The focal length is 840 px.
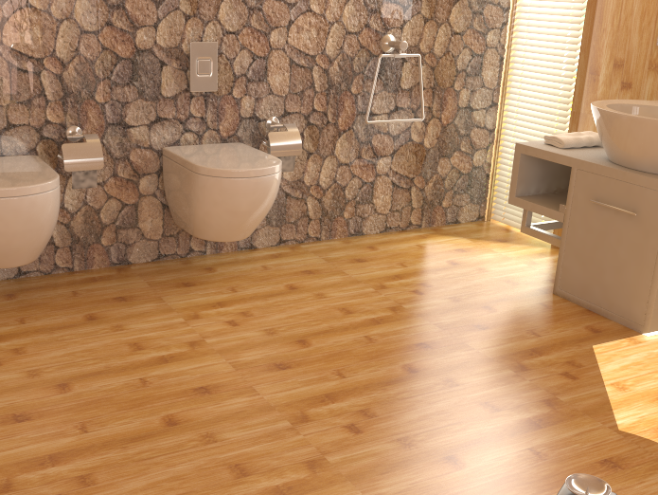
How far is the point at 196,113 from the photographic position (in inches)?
139

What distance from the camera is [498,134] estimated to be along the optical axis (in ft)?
14.5

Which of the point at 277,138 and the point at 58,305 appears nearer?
the point at 58,305

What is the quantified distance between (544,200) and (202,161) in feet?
4.80

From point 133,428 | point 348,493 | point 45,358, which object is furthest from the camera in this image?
point 45,358

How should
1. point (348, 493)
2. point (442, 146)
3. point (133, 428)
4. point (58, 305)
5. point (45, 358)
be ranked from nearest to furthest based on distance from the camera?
point (348, 493)
point (133, 428)
point (45, 358)
point (58, 305)
point (442, 146)

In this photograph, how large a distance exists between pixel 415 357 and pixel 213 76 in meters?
1.49

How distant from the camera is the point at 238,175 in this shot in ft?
10.4

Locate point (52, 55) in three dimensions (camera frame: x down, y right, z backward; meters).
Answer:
(-0.73, -1.05, -3.17)

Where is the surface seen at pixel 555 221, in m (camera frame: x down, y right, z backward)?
(-0.11, 1.00, -3.77)

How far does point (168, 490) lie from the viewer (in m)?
2.03

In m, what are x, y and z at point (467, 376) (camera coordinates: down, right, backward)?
(0.42, 0.45, -2.73)

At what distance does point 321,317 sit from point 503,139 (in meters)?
1.76

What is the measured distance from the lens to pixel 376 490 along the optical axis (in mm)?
2084

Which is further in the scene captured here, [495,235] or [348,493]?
[495,235]

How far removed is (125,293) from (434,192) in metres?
1.75

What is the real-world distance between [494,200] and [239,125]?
156cm

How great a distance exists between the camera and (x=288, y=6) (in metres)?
3.61

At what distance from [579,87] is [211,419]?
2486mm

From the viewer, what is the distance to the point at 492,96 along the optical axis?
170 inches

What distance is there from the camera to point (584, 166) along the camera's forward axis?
332 centimetres

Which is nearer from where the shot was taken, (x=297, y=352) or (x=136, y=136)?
(x=297, y=352)

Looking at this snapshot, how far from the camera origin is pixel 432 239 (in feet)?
13.8
